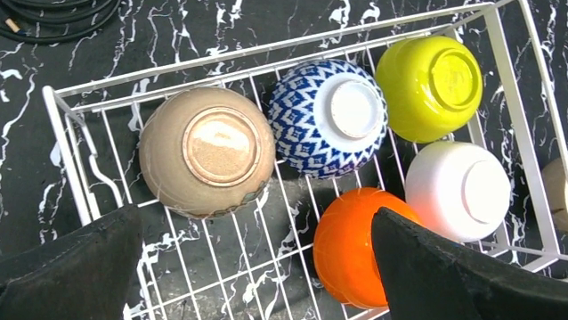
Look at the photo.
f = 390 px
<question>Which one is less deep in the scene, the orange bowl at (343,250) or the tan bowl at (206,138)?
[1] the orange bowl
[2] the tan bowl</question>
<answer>2</answer>
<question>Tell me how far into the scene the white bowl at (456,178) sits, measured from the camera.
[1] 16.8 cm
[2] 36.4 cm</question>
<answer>2</answer>
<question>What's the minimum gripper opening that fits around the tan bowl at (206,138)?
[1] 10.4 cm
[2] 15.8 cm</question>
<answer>1</answer>
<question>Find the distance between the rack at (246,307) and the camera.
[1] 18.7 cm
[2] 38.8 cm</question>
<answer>2</answer>
